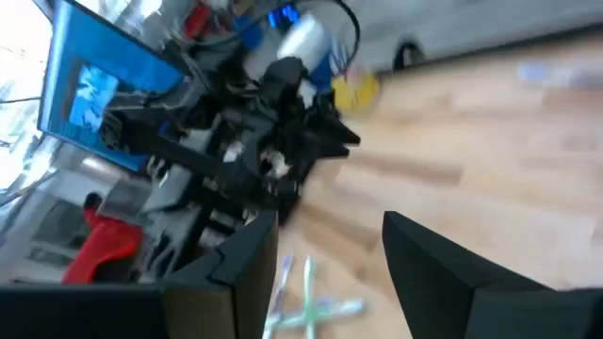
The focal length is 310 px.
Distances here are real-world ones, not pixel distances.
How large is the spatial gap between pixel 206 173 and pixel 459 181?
0.47 meters

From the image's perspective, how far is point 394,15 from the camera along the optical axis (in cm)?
280.6

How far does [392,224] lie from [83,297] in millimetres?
80

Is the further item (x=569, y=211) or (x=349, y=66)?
(x=349, y=66)

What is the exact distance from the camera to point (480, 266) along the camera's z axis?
2.62 inches

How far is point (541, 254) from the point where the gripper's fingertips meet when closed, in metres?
0.32

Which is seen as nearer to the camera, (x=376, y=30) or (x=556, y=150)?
(x=556, y=150)

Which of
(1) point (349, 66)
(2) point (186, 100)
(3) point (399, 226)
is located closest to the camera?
(3) point (399, 226)

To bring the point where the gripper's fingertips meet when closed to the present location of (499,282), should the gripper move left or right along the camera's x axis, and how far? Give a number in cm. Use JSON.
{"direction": "right", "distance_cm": 2.9}

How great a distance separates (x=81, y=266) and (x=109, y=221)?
23.0 centimetres

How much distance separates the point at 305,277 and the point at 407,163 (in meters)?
0.28

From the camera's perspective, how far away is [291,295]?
57.0 centimetres

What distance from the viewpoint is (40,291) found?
0.115ft

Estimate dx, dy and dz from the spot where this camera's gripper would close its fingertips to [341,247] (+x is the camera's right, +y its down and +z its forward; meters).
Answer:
(0.060, 0.115, 0.429)

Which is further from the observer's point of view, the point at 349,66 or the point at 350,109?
the point at 350,109

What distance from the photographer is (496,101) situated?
1.458 feet

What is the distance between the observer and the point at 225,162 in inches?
26.05

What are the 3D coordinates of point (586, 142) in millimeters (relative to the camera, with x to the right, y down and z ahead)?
(310, -31, 330)

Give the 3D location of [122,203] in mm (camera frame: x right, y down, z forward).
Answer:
(-1509, 277, 2574)

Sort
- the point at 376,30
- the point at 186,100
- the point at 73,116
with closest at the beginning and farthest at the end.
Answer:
1. the point at 186,100
2. the point at 73,116
3. the point at 376,30

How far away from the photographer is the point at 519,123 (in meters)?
0.40

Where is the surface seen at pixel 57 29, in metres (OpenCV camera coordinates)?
(-0.712, -0.413, 0.885)

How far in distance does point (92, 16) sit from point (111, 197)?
6.672 ft

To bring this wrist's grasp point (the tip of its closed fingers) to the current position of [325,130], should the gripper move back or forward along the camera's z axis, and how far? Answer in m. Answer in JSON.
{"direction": "forward", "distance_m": 0.308}

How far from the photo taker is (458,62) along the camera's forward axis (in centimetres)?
54.0

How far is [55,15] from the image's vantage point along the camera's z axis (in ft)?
2.79

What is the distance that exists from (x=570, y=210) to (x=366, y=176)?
0.32m
